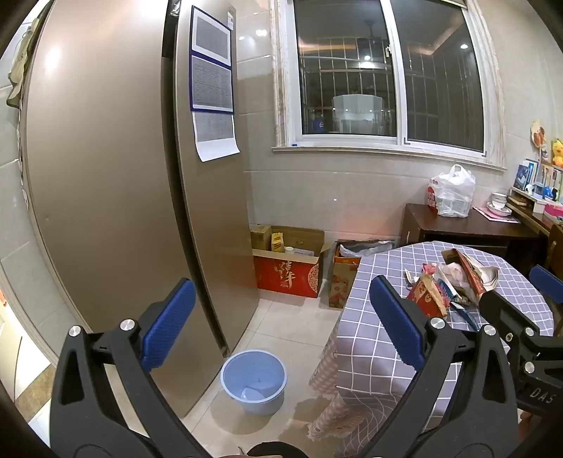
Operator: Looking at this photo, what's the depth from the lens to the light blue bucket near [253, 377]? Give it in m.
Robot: roughly 0.797 meters
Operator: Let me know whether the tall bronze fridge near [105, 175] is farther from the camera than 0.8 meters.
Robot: no
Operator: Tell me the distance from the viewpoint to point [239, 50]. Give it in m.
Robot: roughly 1.177 meters
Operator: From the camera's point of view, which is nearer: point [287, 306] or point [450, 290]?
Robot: point [450, 290]
